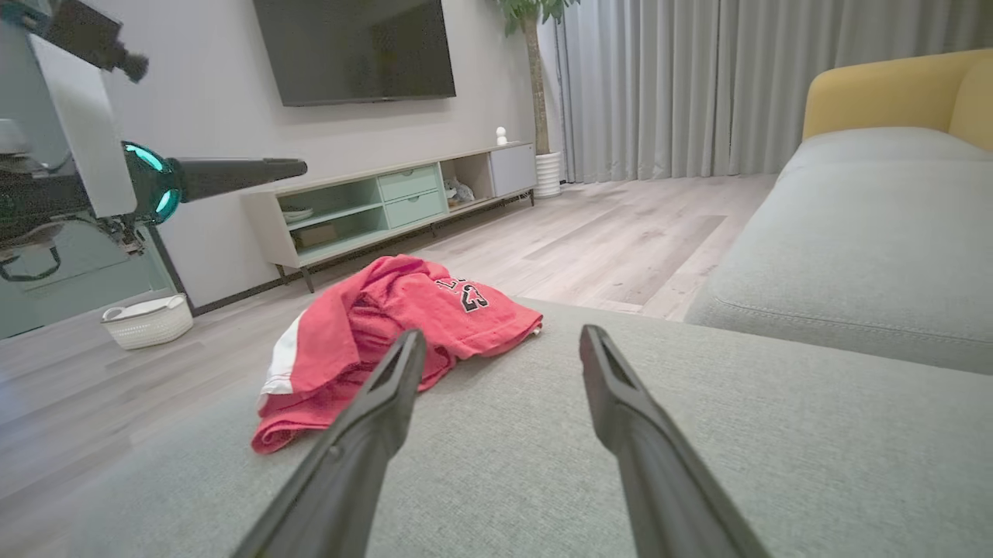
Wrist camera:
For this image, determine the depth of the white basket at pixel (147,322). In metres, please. 1.544 metres from the camera.
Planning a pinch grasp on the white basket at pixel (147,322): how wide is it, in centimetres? 19.5 centimetres or so.
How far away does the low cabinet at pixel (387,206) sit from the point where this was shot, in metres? Somewhere near 2.142 metres.
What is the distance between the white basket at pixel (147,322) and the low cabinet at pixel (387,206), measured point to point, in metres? 1.206 metres or so.
